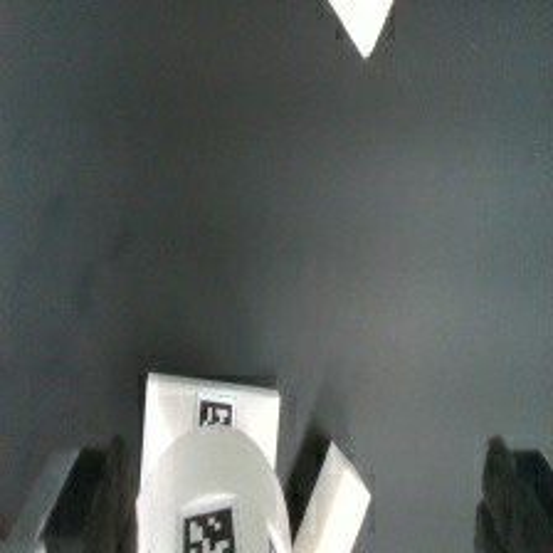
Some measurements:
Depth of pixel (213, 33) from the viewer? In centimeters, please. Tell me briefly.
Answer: The camera is separated from pixel (213, 33) by 24.9 centimeters.
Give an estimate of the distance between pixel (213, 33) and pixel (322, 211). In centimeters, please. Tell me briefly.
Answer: The real-world distance between pixel (213, 33) and pixel (322, 211) is approximately 9.7 centimeters.
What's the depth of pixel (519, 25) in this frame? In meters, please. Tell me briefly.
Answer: Seen from the camera, pixel (519, 25) lies at a depth of 0.293 meters.
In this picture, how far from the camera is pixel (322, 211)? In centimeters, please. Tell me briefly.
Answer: The camera sees pixel (322, 211) at a depth of 27.0 centimeters.
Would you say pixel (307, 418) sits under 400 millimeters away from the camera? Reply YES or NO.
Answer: YES.
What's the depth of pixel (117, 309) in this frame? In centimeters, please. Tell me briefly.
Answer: From where the picture was taken, pixel (117, 309) is about 24.6 centimeters away.
